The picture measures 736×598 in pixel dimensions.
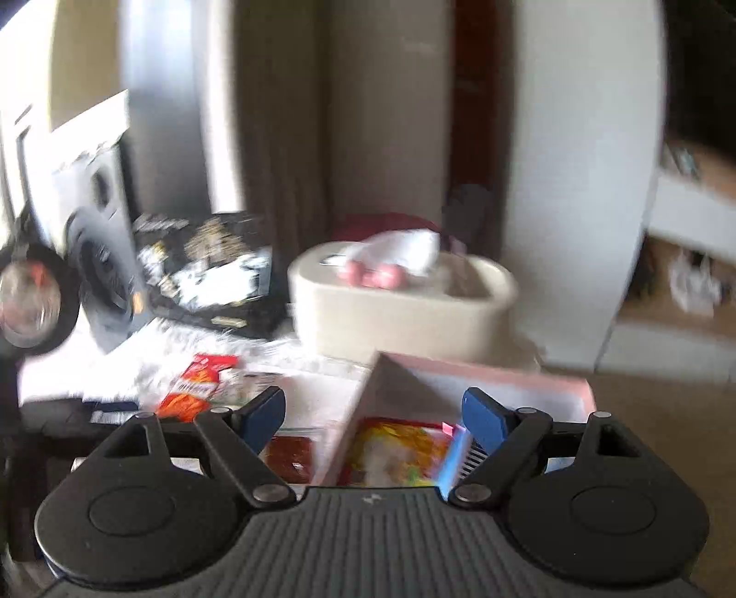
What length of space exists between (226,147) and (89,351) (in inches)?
52.01

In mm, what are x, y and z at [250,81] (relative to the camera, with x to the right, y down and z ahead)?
(-205, -389, 454)

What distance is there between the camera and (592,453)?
0.06m

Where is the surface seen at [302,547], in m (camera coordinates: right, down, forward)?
(-0.011, 0.036, 0.043)

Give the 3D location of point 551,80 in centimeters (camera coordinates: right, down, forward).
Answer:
(48.4, -62.7, 67.4)

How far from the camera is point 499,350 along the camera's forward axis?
32.9 cm

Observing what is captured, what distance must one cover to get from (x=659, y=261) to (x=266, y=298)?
1.49 metres

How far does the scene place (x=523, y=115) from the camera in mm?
758

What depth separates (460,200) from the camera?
1.12 meters

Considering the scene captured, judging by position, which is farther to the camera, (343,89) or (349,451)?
(343,89)

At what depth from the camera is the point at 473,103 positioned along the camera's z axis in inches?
38.99

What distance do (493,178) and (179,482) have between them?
1.18 meters

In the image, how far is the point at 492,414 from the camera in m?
0.10

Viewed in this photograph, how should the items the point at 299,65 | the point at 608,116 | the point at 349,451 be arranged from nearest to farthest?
the point at 349,451 → the point at 299,65 → the point at 608,116

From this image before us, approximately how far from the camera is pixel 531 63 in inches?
26.23

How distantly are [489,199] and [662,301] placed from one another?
84.2cm

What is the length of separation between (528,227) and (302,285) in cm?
81.4

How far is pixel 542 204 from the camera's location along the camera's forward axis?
0.87 m

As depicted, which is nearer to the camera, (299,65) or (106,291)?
(299,65)

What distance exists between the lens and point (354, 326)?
349mm

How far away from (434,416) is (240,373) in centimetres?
19.6

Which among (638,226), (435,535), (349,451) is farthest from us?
(638,226)

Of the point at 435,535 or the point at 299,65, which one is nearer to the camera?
the point at 435,535
